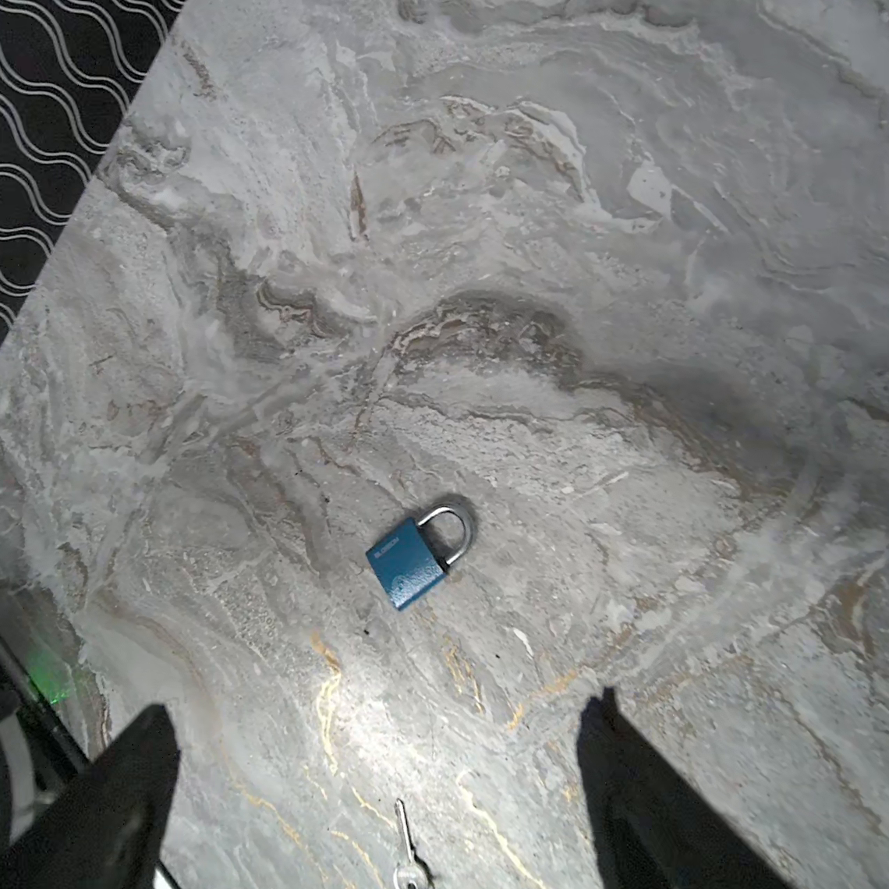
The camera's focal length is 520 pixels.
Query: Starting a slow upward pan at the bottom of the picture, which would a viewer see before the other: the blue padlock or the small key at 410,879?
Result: The small key.
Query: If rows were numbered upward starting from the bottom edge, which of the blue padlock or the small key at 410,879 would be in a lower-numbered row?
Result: The small key.
